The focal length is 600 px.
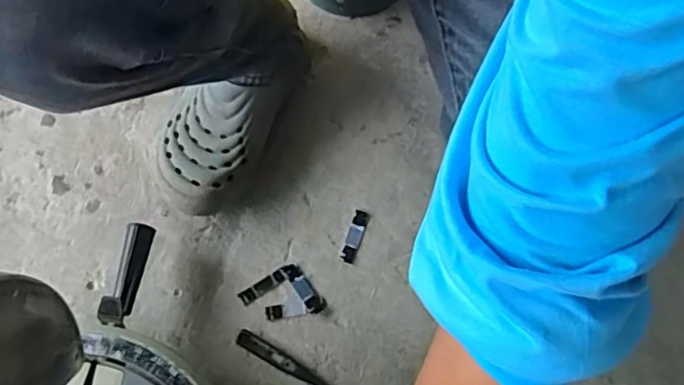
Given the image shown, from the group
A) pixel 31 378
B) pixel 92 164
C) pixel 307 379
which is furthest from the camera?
pixel 92 164

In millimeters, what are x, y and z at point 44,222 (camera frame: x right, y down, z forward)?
(-348, 35, 699)

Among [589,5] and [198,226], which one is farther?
[198,226]

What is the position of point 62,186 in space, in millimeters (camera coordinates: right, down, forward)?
(-333, -7, 713)

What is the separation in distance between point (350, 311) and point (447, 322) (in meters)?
0.37

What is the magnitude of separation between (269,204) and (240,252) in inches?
2.59

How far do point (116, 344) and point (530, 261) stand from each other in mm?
457

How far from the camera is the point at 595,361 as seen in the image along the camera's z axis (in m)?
0.27

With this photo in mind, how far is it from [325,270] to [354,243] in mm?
47

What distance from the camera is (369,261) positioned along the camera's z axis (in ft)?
2.25

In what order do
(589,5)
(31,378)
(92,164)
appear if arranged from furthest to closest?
(92,164)
(31,378)
(589,5)

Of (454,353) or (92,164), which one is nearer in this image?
(454,353)

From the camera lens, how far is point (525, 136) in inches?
9.72

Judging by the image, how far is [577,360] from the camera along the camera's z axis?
0.883 ft

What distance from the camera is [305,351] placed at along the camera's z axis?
0.65 m

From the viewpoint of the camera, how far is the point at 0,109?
2.474 feet

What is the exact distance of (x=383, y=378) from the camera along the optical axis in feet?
2.11

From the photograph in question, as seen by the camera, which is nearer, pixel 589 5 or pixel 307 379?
pixel 589 5

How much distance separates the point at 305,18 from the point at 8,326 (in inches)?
21.13

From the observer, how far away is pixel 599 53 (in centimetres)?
21.5

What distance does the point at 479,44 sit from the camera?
357mm

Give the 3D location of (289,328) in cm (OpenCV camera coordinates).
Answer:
(-5.8, 15.0, 65.8)
